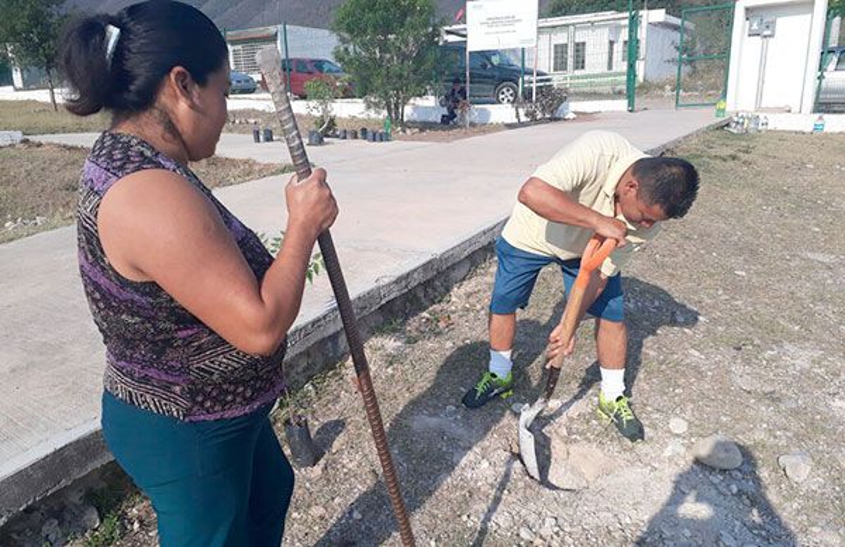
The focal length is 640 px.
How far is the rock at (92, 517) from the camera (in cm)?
222.7
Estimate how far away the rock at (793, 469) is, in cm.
259.4
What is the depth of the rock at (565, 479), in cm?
266.2
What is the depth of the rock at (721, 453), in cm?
264.6
